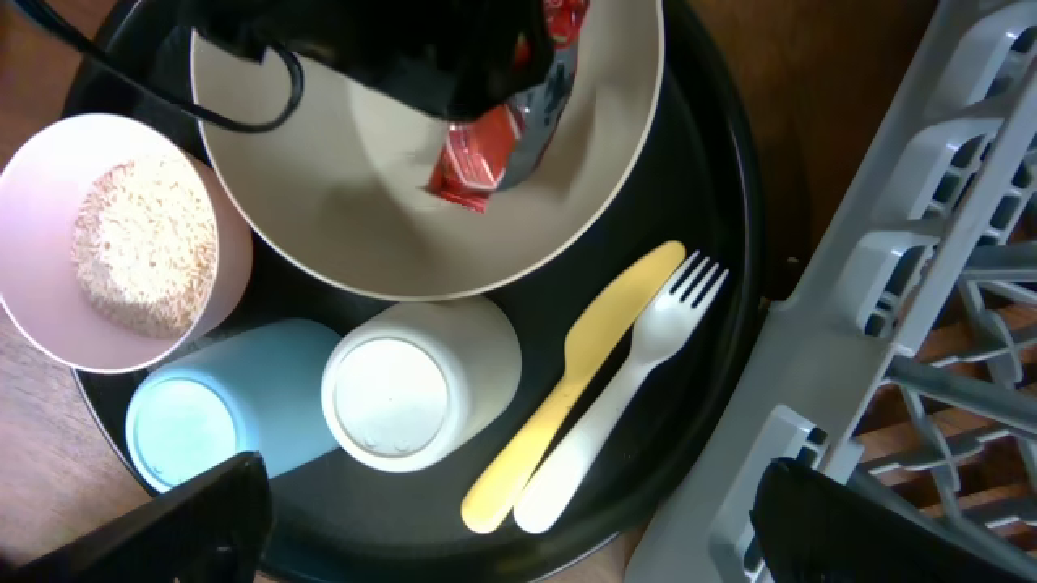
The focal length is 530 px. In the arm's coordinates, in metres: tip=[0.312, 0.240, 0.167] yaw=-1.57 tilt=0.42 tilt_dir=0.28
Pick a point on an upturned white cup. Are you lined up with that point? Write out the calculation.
Upturned white cup: pixel (389, 397)
Spot straight below the gripper: (556, 351)
Error right in the picture ≈ -0.057 m
Error up in the picture ≈ -0.007 m
Picture right, in the arm's axes = (cos(yaw), sin(yaw)) = (cos(-1.57), sin(-1.57)) = (0.001, -1.000)
Picture up, in the arm's axes = (-sin(yaw), cos(yaw)) = (1.000, 0.001)
Move = error right · picture right + error up · picture up = -0.057 · (0.001, -1.000) + (-0.007) · (1.000, 0.001) = (-0.007, 0.057) m
New position = tip + move = (0.312, 0.240) + (-0.007, 0.057) = (0.305, 0.297) m
Length of the move = √((-0.007)² + 0.057²) = 0.057 m
Lined up (within 0.02 m)? 0.057 ≥ 0.02, so no
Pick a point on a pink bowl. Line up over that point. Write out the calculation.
Pink bowl: pixel (120, 243)
Spot straight below the gripper: (556, 351)
Error right in the picture ≈ -0.229 m
Error up in the picture ≈ 0.053 m
Picture right, in the arm's axes = (cos(yaw), sin(yaw)) = (cos(-1.57), sin(-1.57)) = (0.001, -1.000)
Picture up, in the arm's axes = (-sin(yaw), cos(yaw)) = (1.000, 0.001)
Move = error right · picture right + error up · picture up = -0.229 · (0.001, -1.000) + 0.053 · (1.000, 0.001) = (0.053, 0.229) m
New position = tip + move = (0.312, 0.240) + (0.053, 0.229) = (0.365, 0.469) m
Length of the move = √(0.053² + 0.229²) = 0.235 m
Already lined up (within 0.02 m)? 0.235 ≥ 0.02, so no
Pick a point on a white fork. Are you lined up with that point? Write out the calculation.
White fork: pixel (631, 381)
Spot straight below the gripper: (556, 351)
Error right in the picture ≈ 0.036 m
Error up in the picture ≈ -0.012 m
Picture right, in the arm's axes = (cos(yaw), sin(yaw)) = (cos(-1.57), sin(-1.57)) = (0.001, -1.000)
Picture up, in the arm's axes = (-sin(yaw), cos(yaw)) = (1.000, 0.001)
Move = error right · picture right + error up · picture up = 0.036 · (0.001, -1.000) + (-0.012) · (1.000, 0.001) = (-0.012, -0.036) m
New position = tip + move = (0.312, 0.240) + (-0.012, -0.036) = (0.300, 0.204) m
Length of the move = √((-0.012)² + (-0.036)²) = 0.038 m
Lined up (within 0.02 m)? 0.038 ≥ 0.02, so no
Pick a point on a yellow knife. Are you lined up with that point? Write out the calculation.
Yellow knife: pixel (566, 389)
Spot straight below the gripper: (556, 351)
Error right in the picture ≈ 0.005 m
Error up in the picture ≈ -0.018 m
Picture right, in the arm's axes = (cos(yaw), sin(yaw)) = (cos(-1.57), sin(-1.57)) = (0.001, -1.000)
Picture up, in the arm's axes = (-sin(yaw), cos(yaw)) = (1.000, 0.001)
Move = error right · picture right + error up · picture up = 0.005 · (0.001, -1.000) + (-0.018) · (1.000, 0.001) = (-0.018, -0.005) m
New position = tip + move = (0.312, 0.240) + (-0.018, -0.005) = (0.294, 0.235) m
Length of the move = √((-0.018)² + (-0.005)²) = 0.019 m
Lined up (within 0.02 m)? 0.019 < 0.02, so yes
